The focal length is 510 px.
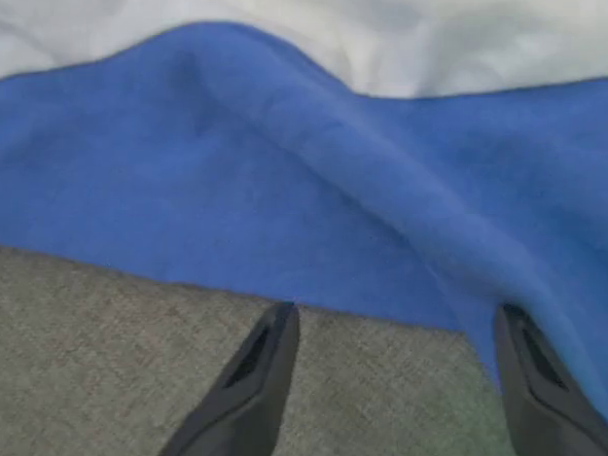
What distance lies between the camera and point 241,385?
85 mm

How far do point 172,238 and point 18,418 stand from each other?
6.0 cm

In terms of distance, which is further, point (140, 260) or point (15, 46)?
point (15, 46)

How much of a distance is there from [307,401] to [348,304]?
2.6 centimetres

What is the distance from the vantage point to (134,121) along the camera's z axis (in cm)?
14.5

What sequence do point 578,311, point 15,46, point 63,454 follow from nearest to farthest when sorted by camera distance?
point 578,311
point 63,454
point 15,46

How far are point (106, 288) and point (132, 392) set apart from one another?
27mm

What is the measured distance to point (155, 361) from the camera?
0.426 ft

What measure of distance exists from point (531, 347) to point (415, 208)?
0.134ft

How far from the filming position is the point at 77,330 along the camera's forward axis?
136mm

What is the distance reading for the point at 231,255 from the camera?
0.419 ft

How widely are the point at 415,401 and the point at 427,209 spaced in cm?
4.5

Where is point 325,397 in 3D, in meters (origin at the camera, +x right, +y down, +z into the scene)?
(0.005, 0.040, 0.119)

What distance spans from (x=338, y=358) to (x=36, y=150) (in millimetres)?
95

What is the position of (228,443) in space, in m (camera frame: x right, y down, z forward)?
(-0.011, 0.032, 0.076)

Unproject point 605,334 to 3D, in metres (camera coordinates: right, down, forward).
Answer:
(0.069, 0.024, 0.104)

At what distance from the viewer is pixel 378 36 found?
5.41 inches

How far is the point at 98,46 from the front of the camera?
5.94 inches

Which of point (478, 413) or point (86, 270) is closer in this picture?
point (478, 413)

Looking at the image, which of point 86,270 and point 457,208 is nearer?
point 457,208

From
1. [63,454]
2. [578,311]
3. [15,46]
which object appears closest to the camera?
[578,311]

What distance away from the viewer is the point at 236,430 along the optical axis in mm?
79

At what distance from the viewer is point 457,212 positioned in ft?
0.373
